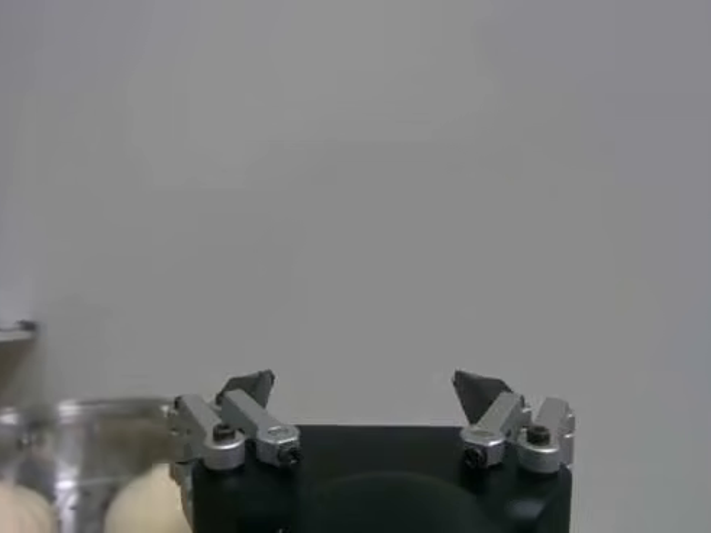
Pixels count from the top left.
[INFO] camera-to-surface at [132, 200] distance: 73.8 cm
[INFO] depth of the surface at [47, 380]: 84.7 cm
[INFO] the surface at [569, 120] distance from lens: 43.4 cm
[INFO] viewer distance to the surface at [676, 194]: 40.2 cm
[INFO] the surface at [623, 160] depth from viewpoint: 41.8 cm
